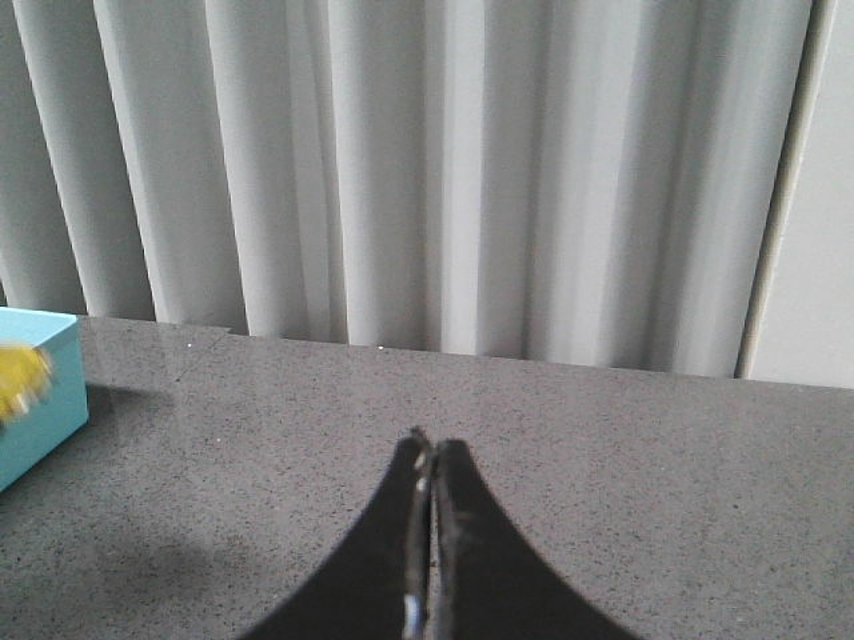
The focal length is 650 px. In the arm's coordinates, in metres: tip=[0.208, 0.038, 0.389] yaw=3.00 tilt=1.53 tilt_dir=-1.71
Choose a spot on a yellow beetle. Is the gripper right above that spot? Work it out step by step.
Yellow beetle: pixel (24, 366)
Spot straight below the gripper: below the image
Offset right in the image ≈ -0.213 m
Offset up in the image ≈ 0.210 m
Image right, in the arm's axes = (cos(yaw), sin(yaw)) = (cos(3.00), sin(3.00)) = (-0.990, 0.141)
Image up, in the arm's axes = (-sin(yaw), cos(yaw)) = (-0.141, -0.990)
Move = offset right * image right + offset up * image up = -0.213 * (-0.990, 0.141) + 0.210 * (-0.141, -0.990) = (0.181, -0.238) m
Target = tip + move = (0.208, 0.038) + (0.181, -0.238) = (0.389, -0.200) m
Distance to move = sqrt(0.181^2 + (-0.238)^2) = 0.299 m
Lined up (within 0.02 m)? 0.299 >= 0.02, so no
